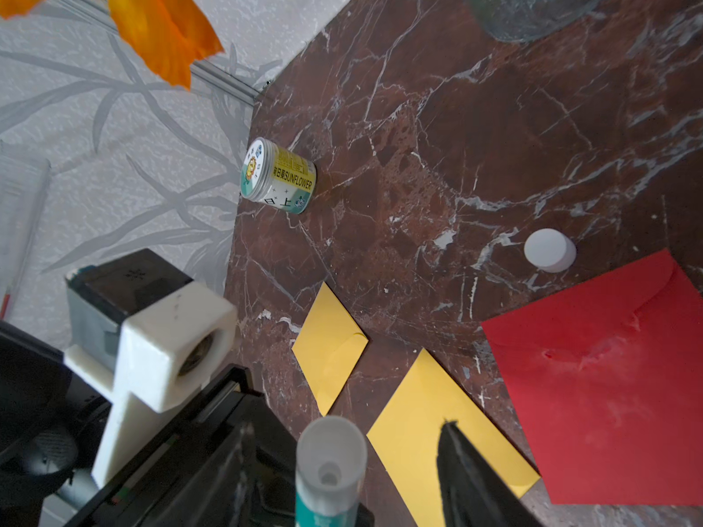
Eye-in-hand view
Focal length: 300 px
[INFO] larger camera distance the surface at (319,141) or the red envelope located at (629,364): The surface at (319,141).
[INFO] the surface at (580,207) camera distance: 201 millimeters.
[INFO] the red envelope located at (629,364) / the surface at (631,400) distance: 18 millimeters.
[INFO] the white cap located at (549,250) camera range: 191 millimeters.
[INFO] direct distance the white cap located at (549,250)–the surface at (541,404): 94 millimeters.
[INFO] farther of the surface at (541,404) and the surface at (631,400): The surface at (541,404).
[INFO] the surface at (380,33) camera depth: 391 millimeters.
